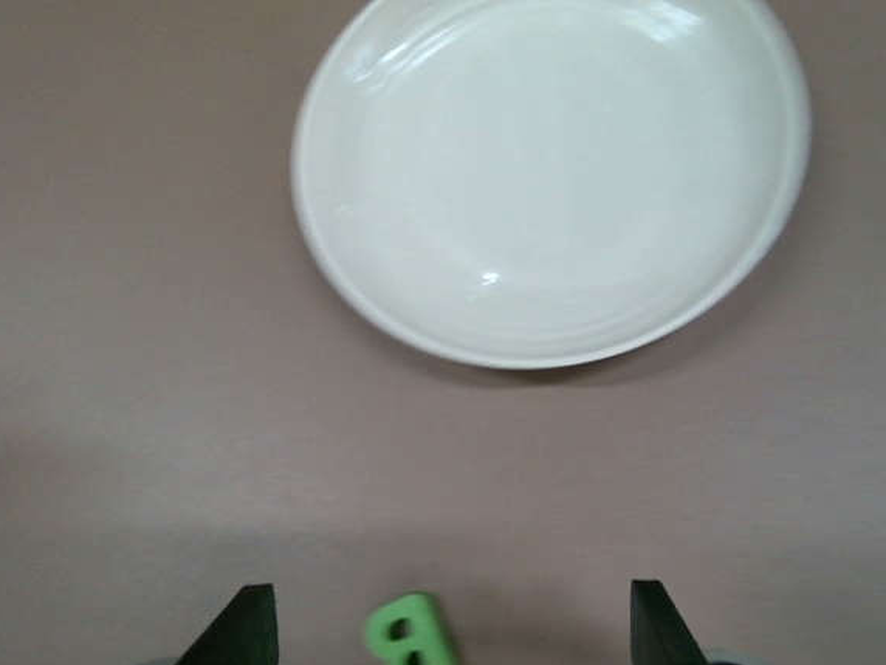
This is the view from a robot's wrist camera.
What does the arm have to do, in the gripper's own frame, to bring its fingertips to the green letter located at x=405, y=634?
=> left 2.1 cm, down 4.2 cm, forward 5.1 cm
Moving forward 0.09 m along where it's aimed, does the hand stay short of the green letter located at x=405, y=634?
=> no
